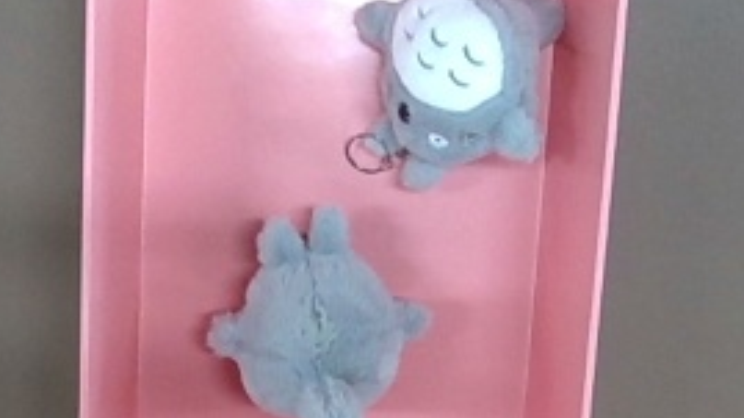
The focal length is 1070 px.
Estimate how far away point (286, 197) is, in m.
0.589
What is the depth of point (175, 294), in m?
0.598
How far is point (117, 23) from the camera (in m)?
0.517
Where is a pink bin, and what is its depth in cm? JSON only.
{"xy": [233, 76], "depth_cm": 57.9}
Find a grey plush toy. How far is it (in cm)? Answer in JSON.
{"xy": [319, 333], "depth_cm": 53.0}
